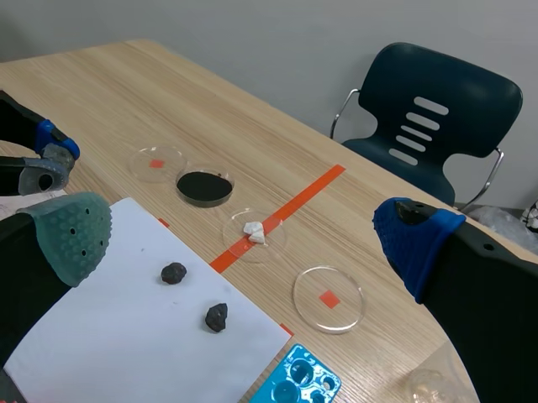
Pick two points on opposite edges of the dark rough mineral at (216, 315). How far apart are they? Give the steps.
Actual size: about 2.8 cm
Opposite edges: (214, 331), (218, 304)
Apparent size = sqrt((218 - 214)^2 + (331 - 304)^2) = 27 px
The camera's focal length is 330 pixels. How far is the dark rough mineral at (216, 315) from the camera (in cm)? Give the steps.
Depth = focal length * actual size / apparent size = 330 * 2.8 / 27 = 34.2 cm
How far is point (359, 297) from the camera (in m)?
0.42
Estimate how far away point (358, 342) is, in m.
0.37
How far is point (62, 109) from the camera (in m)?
0.59
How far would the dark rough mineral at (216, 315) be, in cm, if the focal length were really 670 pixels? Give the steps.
Depth = focal length * actual size / apparent size = 670 * 2.8 / 27 = 69.5 cm
